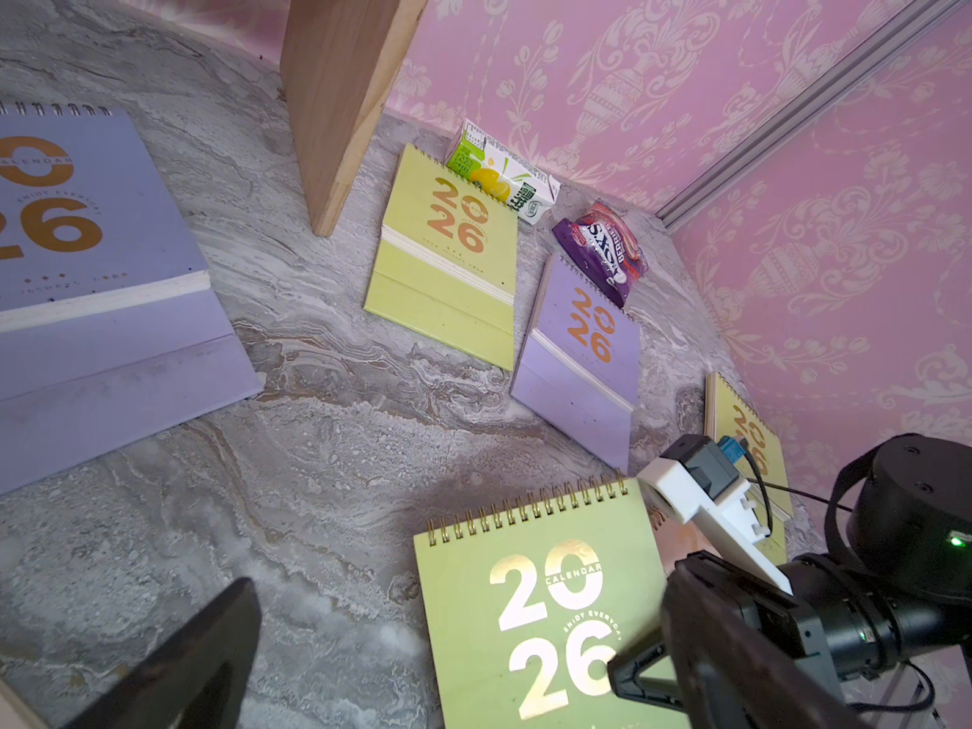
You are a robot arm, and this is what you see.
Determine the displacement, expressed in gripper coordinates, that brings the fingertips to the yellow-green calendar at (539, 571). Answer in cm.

right 4.7 cm, down 13.7 cm and forward 11.0 cm

